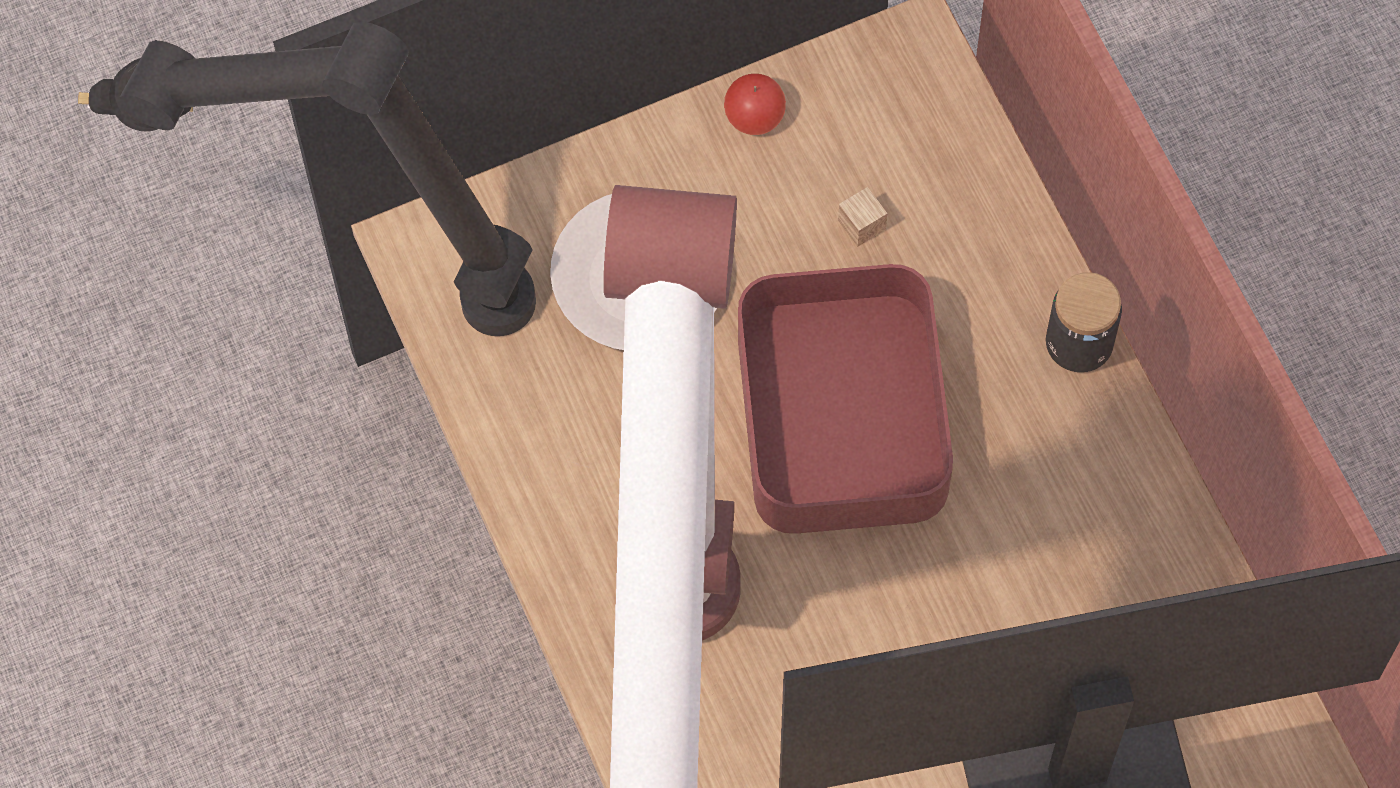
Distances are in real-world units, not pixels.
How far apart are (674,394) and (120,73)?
3.030 ft

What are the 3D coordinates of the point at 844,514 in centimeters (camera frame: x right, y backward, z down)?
(14.9, -369.0, 12.4)

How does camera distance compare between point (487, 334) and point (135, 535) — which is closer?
point (487, 334)

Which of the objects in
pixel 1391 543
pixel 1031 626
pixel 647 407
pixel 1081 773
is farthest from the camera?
pixel 1391 543

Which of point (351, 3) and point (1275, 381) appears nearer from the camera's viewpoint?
point (1275, 381)

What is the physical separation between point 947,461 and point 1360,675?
0.478m

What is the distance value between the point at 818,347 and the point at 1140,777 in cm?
57.5

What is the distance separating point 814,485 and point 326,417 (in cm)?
96.6

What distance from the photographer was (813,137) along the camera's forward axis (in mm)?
3905

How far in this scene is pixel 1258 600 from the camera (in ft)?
10.630

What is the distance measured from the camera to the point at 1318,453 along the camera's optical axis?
3.600 m

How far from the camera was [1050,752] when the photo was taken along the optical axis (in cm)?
362.7

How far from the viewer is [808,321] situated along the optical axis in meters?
3.818

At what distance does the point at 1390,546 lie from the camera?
4.429 metres

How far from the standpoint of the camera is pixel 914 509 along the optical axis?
145.47 inches

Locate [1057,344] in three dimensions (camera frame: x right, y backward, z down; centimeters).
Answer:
(37.6, -375.5, -5.2)

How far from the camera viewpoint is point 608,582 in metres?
3.711
